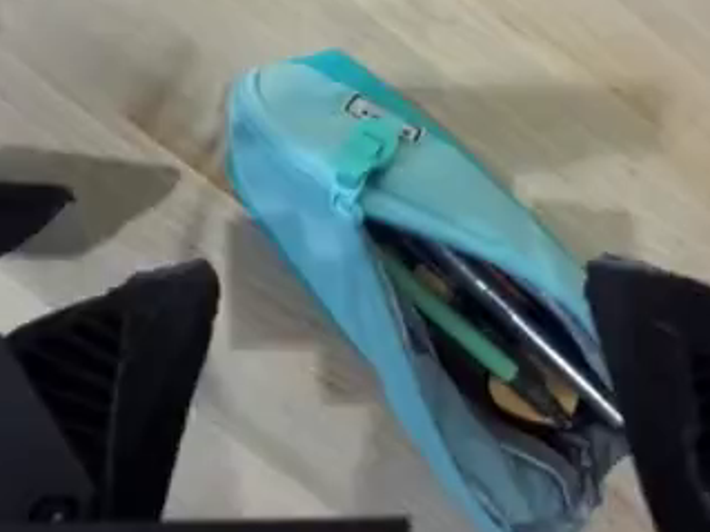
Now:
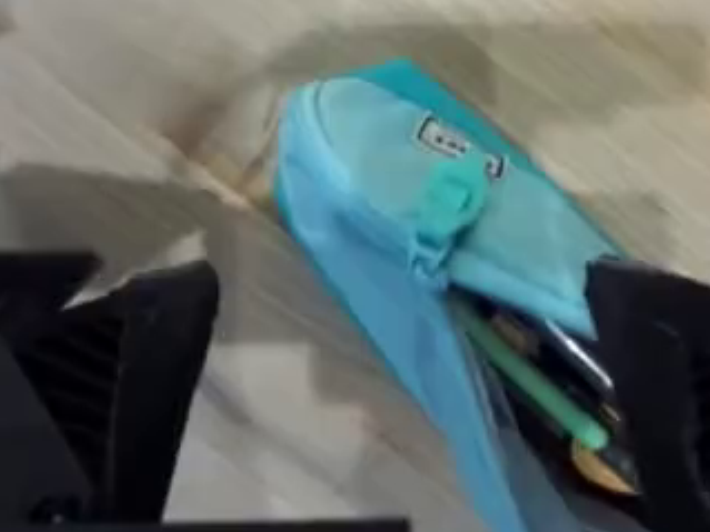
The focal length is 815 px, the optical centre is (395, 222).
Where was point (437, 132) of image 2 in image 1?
[363, 106]
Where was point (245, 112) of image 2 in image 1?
[203, 99]
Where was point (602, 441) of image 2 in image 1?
[512, 374]
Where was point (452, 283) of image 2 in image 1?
[367, 217]
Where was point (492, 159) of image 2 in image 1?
[410, 128]
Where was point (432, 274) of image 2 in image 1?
[350, 209]
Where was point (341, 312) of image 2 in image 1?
[288, 274]
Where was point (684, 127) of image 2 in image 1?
[582, 107]
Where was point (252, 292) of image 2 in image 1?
[209, 258]
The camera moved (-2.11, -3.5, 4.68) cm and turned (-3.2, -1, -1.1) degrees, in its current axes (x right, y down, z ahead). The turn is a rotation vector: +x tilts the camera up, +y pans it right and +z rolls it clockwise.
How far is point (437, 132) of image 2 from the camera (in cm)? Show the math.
In image 1: (363, 106)
Lens distortion: small
Without the rotation = (363, 106) rotated by (3.2, 1, 1.1) degrees = (380, 59)
Disparity in y = 59 - 132 = -73 px
Pixels from centre = 59 - 222 = -163 px
Depth = (focal length × move down - pixels from centre × move ahead) / disparity = (815 × (-3.5) - (-163) × 4.68) / (-73) = (-2852.5 - (-762.84)) / (-73) = -2089.66 / (-73) = 28.6 cm
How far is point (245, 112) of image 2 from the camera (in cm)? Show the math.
In image 1: (203, 99)
Lens distortion: small
Without the rotation = (203, 99) rotated by (3.2, 1, 1.1) degrees = (219, 49)
Disparity in y = 49 - 112 = -63 px
Pixels from centre = 49 - 222 = -173 px
Depth = (focal length × move down - pixels from centre × move ahead) / disparity = (815 × (-3.5) - (-173) × 4.68) / (-63) = (-2852.5 - (-809.64)) / (-63) = -2042.86 / (-63) = 32.4 cm
